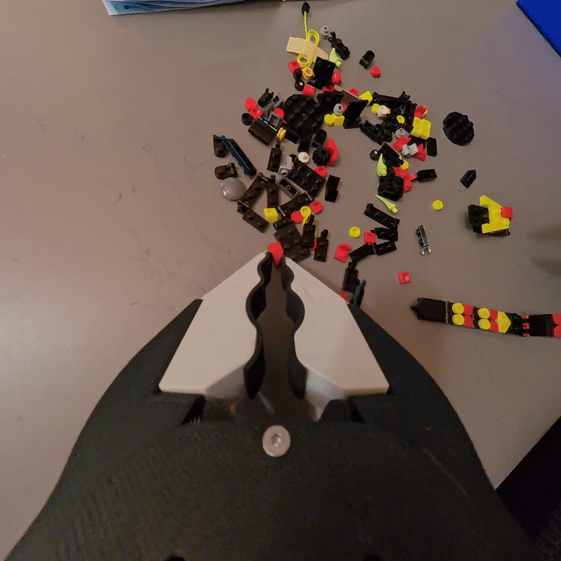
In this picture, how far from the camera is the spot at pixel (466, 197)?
8.1 inches, roughly.
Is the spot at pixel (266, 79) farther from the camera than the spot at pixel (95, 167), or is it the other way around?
The spot at pixel (266, 79) sits farther back.
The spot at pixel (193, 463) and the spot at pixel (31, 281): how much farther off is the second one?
by 3.0 inches
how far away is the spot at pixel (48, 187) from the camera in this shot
Approximately 5.2 inches.
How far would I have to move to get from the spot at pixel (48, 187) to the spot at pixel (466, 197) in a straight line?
That's roughly 11.9 inches.
